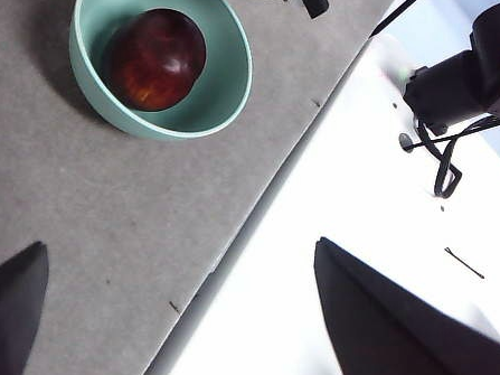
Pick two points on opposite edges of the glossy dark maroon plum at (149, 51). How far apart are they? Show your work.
True span ≈ 5.6 cm
Opposite edges: (129, 22), (182, 98)
Span in the image = √((182 − 129)² + (98 − 22)²) = 93 px
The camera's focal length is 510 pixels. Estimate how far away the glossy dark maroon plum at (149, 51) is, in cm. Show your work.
Depth = focal length × true span / span in the image = 510 × 5.6 / 93 = 30.7 cm
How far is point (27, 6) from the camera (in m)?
0.324
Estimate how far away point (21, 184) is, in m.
0.288
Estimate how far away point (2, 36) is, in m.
0.309
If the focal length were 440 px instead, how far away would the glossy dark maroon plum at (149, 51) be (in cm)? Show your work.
Depth = focal length × true span / span in the image = 440 × 5.6 / 93 = 26.5 cm
